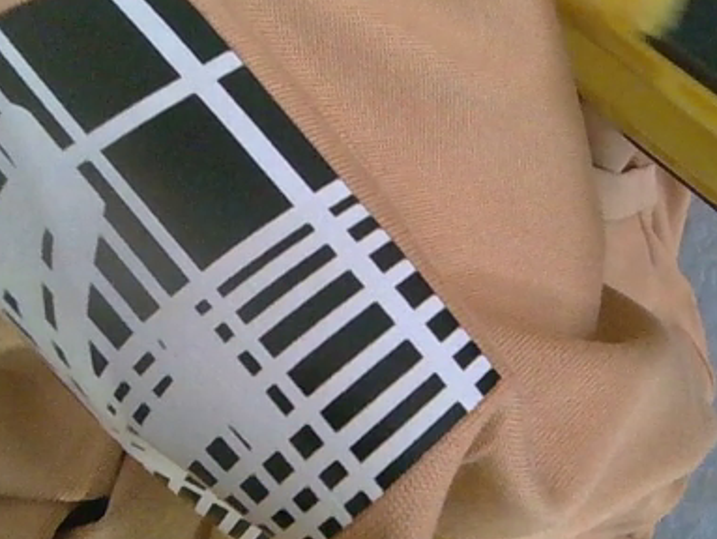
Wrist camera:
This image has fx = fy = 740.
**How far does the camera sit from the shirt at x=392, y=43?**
83 millimetres.

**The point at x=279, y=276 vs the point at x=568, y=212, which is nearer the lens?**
The point at x=279, y=276.

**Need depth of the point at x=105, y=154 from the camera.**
69 millimetres.

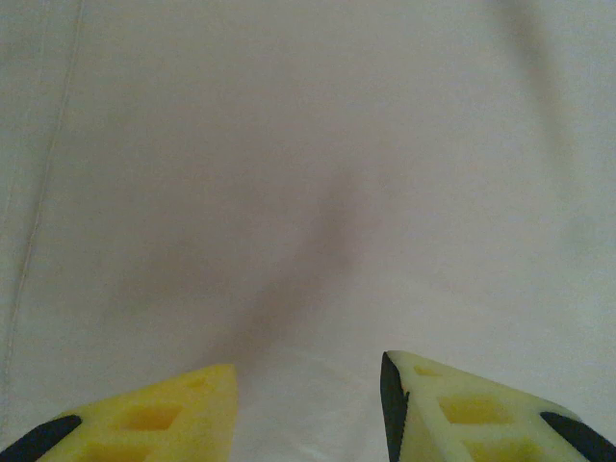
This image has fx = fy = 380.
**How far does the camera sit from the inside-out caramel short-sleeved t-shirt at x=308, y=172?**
117 millimetres.

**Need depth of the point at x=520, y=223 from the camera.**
145 millimetres.

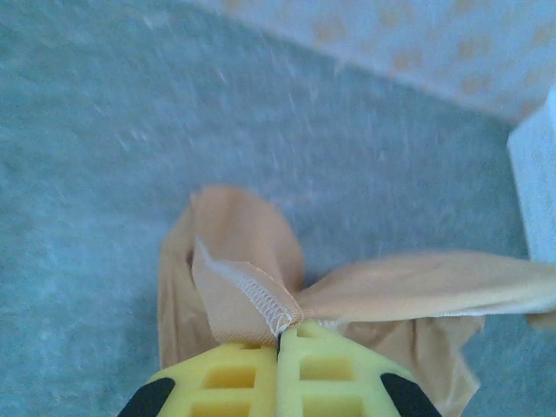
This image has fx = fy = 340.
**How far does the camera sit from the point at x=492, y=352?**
502 millimetres.

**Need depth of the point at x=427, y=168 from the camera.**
549 millimetres.

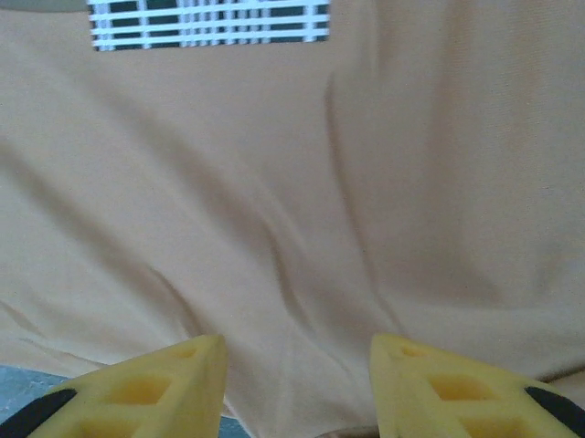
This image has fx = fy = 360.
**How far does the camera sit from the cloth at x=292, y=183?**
111 millimetres.

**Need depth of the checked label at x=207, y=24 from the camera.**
101 millimetres.

